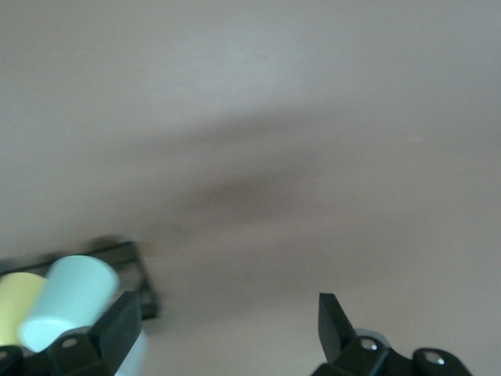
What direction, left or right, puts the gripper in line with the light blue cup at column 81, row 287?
left
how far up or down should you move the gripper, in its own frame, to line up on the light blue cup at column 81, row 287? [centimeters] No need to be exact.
down by 7
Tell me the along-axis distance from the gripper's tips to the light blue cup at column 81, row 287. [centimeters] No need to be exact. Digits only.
16
